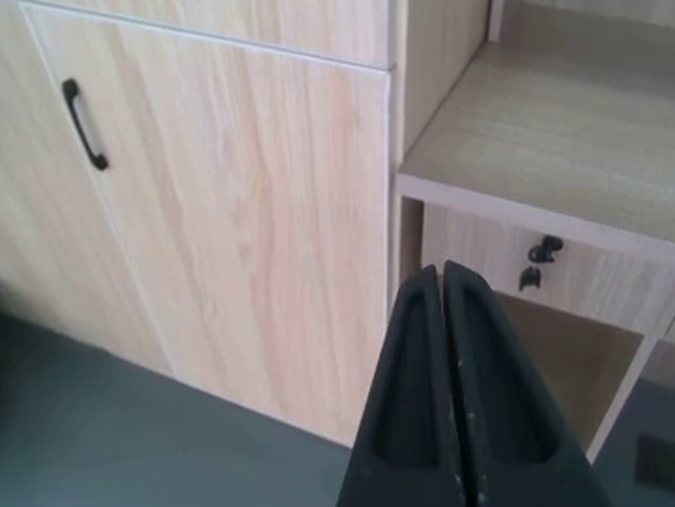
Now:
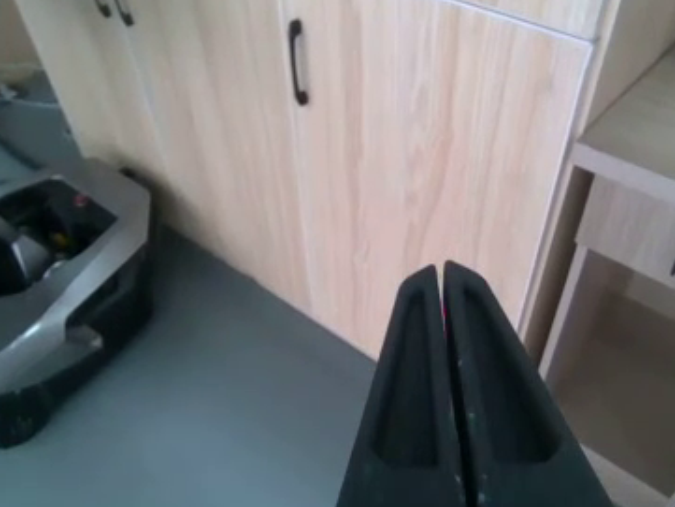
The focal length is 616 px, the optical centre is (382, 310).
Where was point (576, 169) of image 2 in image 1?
[405, 199]
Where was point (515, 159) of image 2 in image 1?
[340, 198]
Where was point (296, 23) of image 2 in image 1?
[70, 83]
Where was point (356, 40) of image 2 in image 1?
[141, 94]
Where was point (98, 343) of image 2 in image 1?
out of view
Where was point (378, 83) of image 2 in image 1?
[178, 136]
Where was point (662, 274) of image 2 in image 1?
[512, 289]
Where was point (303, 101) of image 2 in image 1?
[102, 165]
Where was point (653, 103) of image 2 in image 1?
[468, 116]
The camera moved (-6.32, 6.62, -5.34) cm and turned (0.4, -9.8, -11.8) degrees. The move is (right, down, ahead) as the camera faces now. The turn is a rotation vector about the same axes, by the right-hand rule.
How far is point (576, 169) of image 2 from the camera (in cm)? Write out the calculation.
Same point in image 1: (405, 199)
Lens distortion: small
Without the rotation = (405, 199) rotated by (-0.4, 9.8, 11.8) degrees = (534, 219)
Disparity in y = 219 - 169 = 50 px
Pixels from centre = 219 - 310 = -91 px
Depth = (focal length * move down - pixels from centre * move ahead) / disparity = (616 * 6.62 - (-91) * (-5.34)) / 50 = (4077.92 - 485.94) / 50 = 3591.98 / 50 = 71.8 cm
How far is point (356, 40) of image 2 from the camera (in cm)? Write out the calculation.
Same point in image 1: (141, 94)
Lens distortion: small
Without the rotation = (141, 94) rotated by (-0.4, 9.8, 11.8) degrees = (301, 76)
Disparity in x = 301 - 356 = -55 px
Pixels from centre = 301 - 382 = -81 px
Depth = (focal length * move right - pixels from centre * move ahead) / disparity = (616 * (-6.32) - (-81) * (-5.34)) / (-55) = (-3893.12 - 432.54) / (-55) = -4325.66 / (-55) = 78.6 cm
